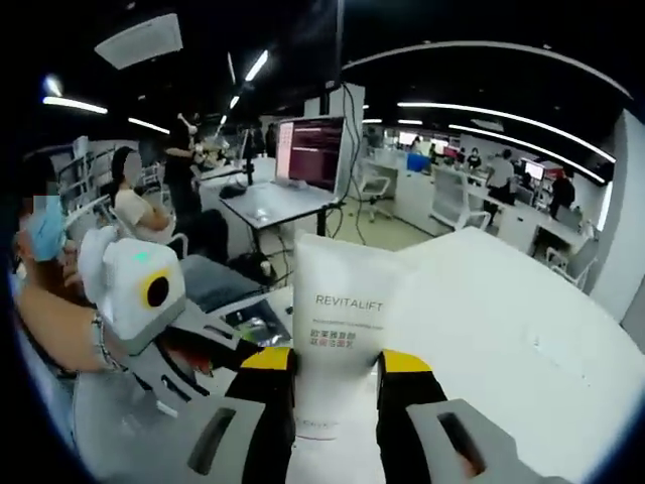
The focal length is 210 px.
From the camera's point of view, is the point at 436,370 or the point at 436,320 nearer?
the point at 436,370

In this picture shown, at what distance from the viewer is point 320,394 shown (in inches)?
4.13

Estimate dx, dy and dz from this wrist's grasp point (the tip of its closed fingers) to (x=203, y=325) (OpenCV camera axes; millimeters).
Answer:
(-123, 6, 19)

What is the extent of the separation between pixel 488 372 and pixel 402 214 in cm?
283.6

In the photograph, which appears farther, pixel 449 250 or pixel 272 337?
pixel 449 250

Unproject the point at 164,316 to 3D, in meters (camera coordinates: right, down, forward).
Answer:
(-0.127, 0.047, 0.115)

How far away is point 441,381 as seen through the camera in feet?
0.88

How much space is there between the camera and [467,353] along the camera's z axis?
31.0 cm

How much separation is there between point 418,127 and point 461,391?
18.856 feet

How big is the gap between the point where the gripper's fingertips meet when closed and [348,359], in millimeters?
28

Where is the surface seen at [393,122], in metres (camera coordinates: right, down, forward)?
(1.459, -3.301, 4.556)

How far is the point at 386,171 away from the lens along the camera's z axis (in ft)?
9.67

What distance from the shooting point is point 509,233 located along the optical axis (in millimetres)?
1676

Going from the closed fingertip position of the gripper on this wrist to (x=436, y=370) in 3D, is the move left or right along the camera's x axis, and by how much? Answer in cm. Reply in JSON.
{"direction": "right", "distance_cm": 15.6}

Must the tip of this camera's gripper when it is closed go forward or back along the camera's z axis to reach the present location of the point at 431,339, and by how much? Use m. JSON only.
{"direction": "forward", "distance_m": 0.219}

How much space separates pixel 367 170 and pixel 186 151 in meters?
2.38

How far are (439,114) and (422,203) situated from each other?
3.46 m

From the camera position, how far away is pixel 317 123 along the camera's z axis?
554 mm

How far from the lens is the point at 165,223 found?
1.04 metres

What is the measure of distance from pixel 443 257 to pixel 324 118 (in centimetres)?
56.5

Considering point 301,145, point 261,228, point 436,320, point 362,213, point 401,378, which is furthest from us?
point 362,213

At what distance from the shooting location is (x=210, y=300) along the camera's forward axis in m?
0.60

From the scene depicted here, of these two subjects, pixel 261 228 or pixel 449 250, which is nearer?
pixel 261 228

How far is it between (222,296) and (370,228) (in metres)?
2.30

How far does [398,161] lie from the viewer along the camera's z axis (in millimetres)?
2895

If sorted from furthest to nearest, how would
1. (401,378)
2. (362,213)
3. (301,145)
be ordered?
(362,213), (301,145), (401,378)

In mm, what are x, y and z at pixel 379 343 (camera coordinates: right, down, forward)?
(22, 47, 101)
